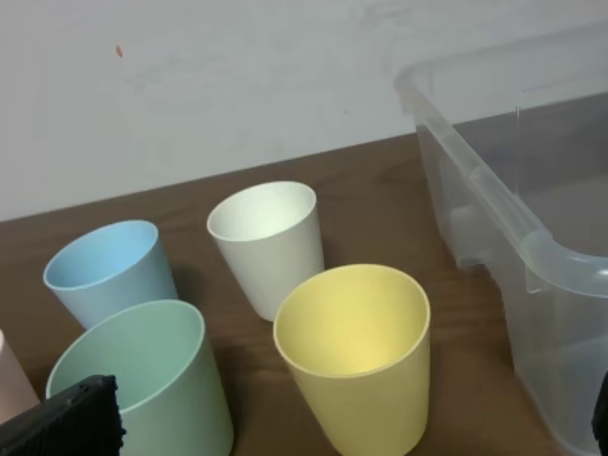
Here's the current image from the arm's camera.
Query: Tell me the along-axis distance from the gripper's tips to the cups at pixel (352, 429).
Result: 98 mm.
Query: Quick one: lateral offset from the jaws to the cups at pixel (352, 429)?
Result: Right by 3 mm.
